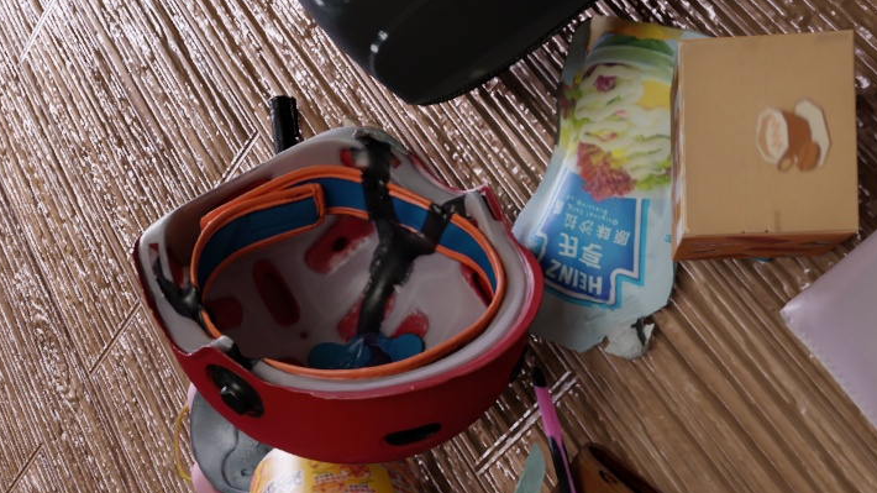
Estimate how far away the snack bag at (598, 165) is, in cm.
65.2
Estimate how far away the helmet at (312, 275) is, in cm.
68.2
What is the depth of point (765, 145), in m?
0.512
